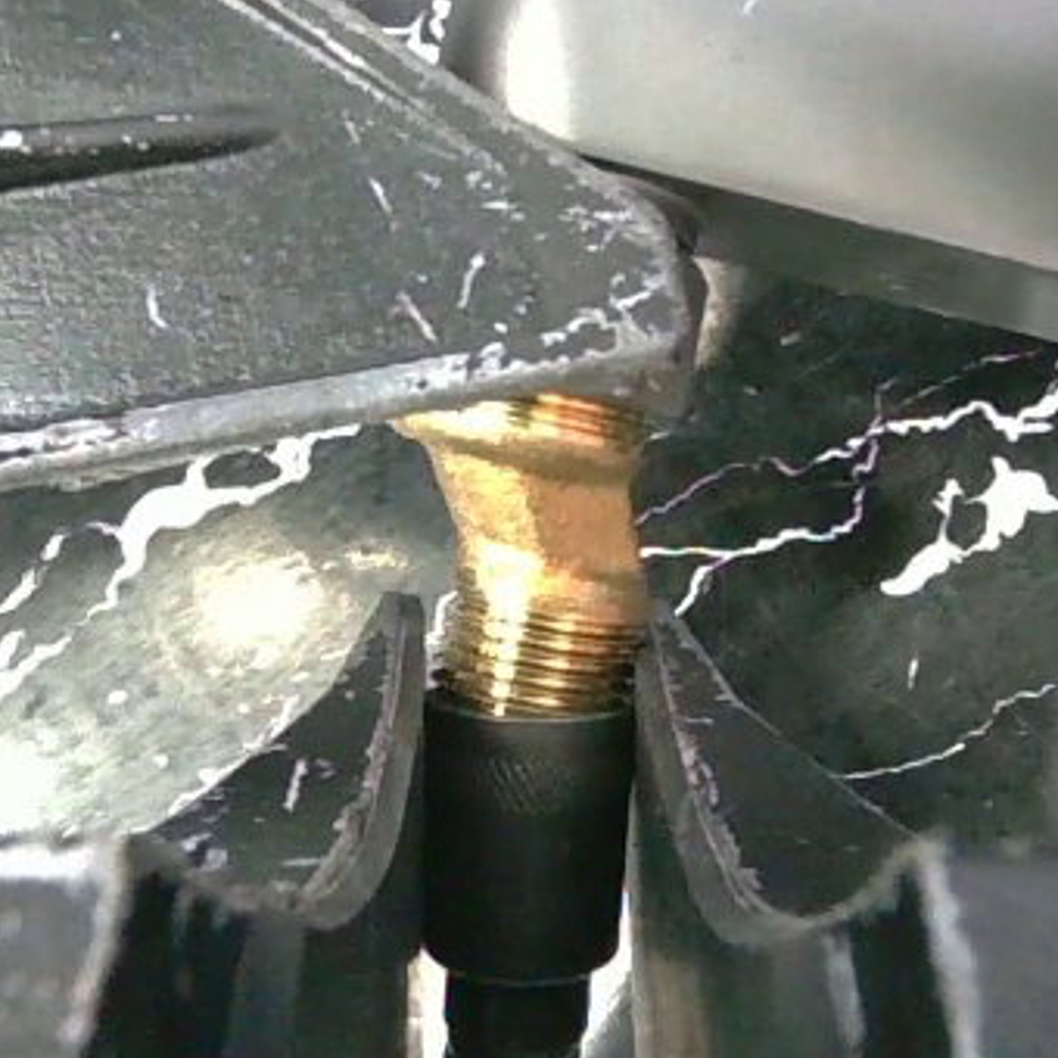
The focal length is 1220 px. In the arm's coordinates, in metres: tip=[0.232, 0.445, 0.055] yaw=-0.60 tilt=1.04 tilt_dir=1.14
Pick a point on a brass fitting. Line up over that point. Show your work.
Brass fitting: pixel (549, 617)
Going straight down, the gripper lands at: (619, 620)
Error right in the image ≈ 0.012 m (measured in the arm's xy plane; from this camera angle, the point appears left of the landing spot)
Error up in the image ≈ 0.000 m
Image right, in the arm's axes = (cos(yaw), sin(yaw)) = (cos(-0.60), sin(-0.60)) = (0.825, -0.565)
Image up, in the arm's axes = (-sin(yaw), cos(yaw)) = (0.565, 0.825)
Move = error right × image right + error up × image up = 0.012 × (0.825, -0.565) + 0.000 × (0.565, 0.825) = (0.010, -0.007) m
Target = tip + move = (0.232, 0.445) + (0.010, -0.007) = (0.242, 0.438) m
Length of the move = √(0.010² + (-0.007)²) = 0.012 m
Lined up to begin with (within 0.02 m)? 0.012 < 0.02, so yes
